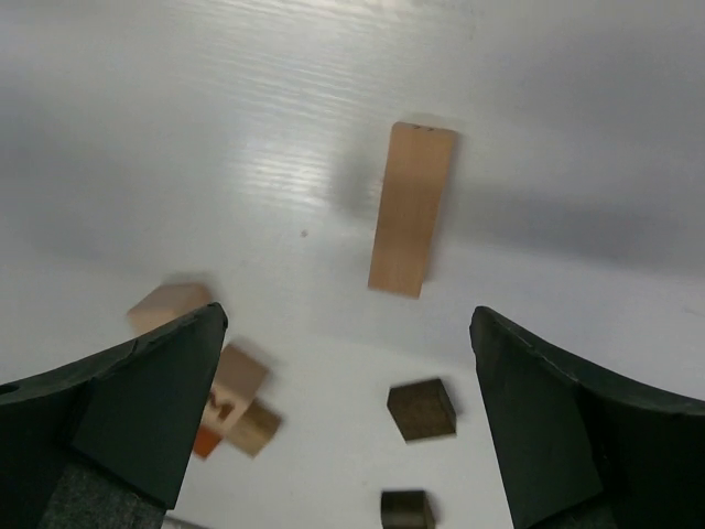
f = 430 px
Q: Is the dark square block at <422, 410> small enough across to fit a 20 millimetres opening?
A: no
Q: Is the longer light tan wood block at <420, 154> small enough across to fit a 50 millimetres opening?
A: yes
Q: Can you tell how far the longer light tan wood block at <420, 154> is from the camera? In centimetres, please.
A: Looks like 17.3 centimetres.
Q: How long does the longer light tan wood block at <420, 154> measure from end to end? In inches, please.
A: Probably 3.0 inches.
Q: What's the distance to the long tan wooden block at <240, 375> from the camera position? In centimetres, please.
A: I'd estimate 24.6 centimetres.
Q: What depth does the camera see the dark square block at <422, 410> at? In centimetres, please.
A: 23.1 centimetres, roughly.
